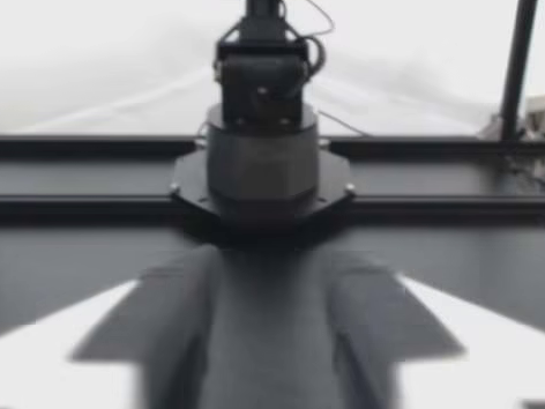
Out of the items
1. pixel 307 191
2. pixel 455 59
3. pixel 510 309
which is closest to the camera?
pixel 510 309

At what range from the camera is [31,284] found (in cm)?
66.7

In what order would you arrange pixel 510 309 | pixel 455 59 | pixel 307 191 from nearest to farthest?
pixel 510 309 < pixel 307 191 < pixel 455 59

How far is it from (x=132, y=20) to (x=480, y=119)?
1.549ft

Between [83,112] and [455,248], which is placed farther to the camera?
[83,112]

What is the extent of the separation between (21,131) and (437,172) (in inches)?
21.28

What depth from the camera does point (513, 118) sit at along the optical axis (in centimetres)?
91.9

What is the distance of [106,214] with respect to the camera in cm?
78.3

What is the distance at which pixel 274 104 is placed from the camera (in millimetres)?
700

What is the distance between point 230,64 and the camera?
666 mm

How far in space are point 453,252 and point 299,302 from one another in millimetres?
172

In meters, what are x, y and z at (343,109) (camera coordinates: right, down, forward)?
(0.097, -0.130, 1.010)

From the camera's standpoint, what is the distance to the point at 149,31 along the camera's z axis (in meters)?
0.949

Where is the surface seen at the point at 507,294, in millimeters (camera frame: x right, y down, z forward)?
(209, 80, 650)

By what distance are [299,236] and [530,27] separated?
15.51 inches

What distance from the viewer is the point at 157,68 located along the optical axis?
97.5 cm

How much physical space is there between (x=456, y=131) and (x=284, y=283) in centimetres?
42.2

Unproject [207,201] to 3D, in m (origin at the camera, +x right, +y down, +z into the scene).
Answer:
(-0.067, -0.003, 0.759)

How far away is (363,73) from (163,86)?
0.266 metres

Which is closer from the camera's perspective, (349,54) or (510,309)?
(510,309)

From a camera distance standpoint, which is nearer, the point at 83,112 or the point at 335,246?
the point at 335,246

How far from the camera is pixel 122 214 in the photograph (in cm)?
78.3

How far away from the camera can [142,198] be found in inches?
31.10
